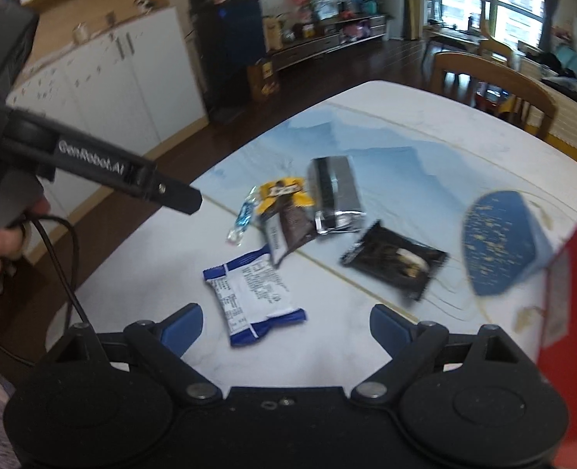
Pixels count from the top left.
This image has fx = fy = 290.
Taking depth into account, what's the distance between the surface at (361,199) and the brown wrapper at (294,218), in inches?
Answer: 4.0 inches
More than 0.8 inches between the camera and the surface at (422,404)? Yes or no?
Answer: Yes
Who's farther from the camera here, the blue-and-white packet at (253,296) or the surface at (357,2)?
Answer: The surface at (357,2)
From the camera, how far is the brown wrapper at (294,218), in inches?
Answer: 10.1 inches
Is the surface at (137,202) nearer to the camera than the surface at (243,222), or the other way round?
Answer: The surface at (243,222)
what is distance of the surface at (361,199) to the camera
Give it in inches.
Answer: 12.5 inches
Give me the range from the camera to the surface at (371,182). Give it in inches.
Answer: 13.2 inches
Can you tell how far the surface at (138,246) is from the camera, in inches?
Answer: 12.1 inches
